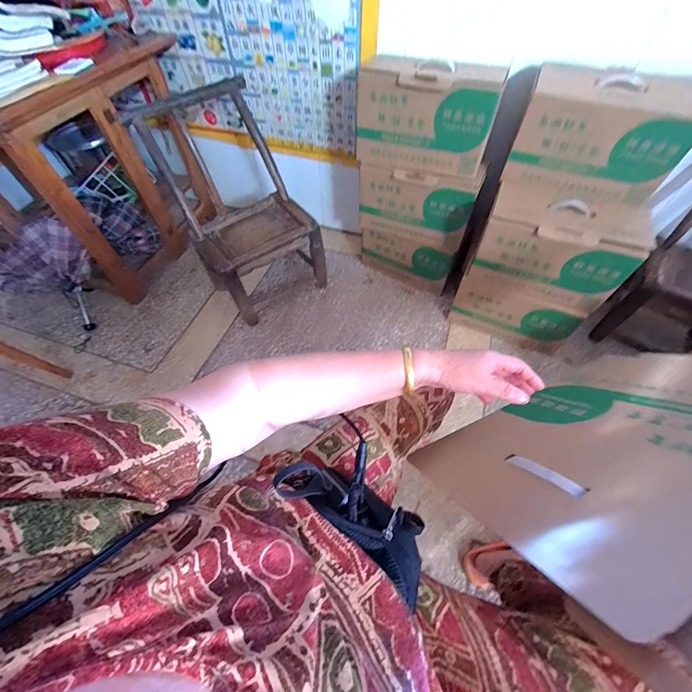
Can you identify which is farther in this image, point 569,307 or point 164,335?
point 164,335

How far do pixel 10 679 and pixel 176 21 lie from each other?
155.9 cm

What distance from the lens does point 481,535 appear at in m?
0.872

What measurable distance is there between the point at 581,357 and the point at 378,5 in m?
1.273

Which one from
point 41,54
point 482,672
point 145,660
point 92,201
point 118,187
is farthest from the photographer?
point 118,187

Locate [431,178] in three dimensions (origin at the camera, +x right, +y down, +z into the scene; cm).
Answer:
(25.9, -50.6, 99.3)

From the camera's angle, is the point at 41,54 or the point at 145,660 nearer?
the point at 145,660

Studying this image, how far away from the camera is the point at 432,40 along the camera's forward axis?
92.8cm

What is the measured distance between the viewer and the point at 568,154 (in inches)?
33.64

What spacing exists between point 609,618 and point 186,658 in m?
0.308

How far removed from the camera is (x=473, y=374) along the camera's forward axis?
14.71 inches

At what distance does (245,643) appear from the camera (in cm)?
21.2

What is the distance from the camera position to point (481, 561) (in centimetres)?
78.5

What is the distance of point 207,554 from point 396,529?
0.231m

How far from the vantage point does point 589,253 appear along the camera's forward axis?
0.848 meters

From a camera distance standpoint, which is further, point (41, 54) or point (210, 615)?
point (41, 54)

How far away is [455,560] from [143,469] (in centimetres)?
85.9

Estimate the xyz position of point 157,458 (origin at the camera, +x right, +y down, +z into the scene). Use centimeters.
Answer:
(-14.0, 8.4, 24.4)

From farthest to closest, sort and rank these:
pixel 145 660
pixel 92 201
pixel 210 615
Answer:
pixel 92 201 > pixel 210 615 > pixel 145 660

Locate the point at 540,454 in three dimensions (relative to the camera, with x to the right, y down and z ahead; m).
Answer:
(0.284, 0.158, 0.477)

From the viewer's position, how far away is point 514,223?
2.799ft

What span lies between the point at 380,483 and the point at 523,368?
0.299 metres

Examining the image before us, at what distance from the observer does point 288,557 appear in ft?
0.957
